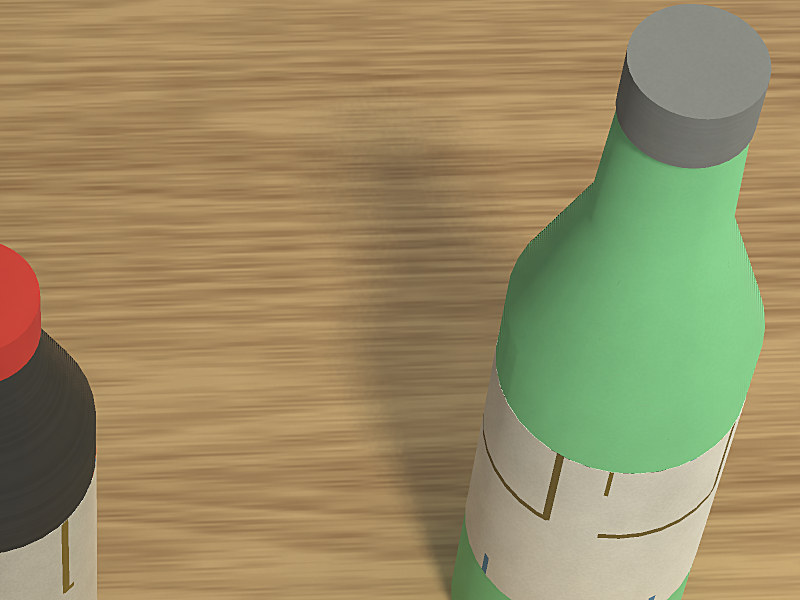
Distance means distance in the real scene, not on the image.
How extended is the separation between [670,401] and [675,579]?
0.096 meters

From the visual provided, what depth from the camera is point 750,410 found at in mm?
874

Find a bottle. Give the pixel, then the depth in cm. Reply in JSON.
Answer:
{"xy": [626, 339], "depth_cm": 69.3}

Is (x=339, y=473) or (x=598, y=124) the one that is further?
(x=598, y=124)

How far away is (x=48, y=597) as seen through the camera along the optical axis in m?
0.748

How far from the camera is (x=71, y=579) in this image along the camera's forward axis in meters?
0.751

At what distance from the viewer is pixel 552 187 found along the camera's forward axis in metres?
0.911

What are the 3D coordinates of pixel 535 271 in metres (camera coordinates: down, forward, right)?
(-0.006, 0.709, 0.031)

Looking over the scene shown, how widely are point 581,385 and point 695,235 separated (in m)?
0.051

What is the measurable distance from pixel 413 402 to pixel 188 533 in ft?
0.245

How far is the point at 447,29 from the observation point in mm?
941

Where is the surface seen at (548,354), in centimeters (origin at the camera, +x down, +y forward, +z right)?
(1.2, 70.6, 3.3)

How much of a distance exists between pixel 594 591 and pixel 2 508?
0.507 ft

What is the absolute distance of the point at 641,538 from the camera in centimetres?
75.2

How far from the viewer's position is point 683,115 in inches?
25.08

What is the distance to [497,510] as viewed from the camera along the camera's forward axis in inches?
30.19

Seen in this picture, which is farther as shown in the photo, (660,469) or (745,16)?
(745,16)

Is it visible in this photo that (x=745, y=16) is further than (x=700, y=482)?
Yes
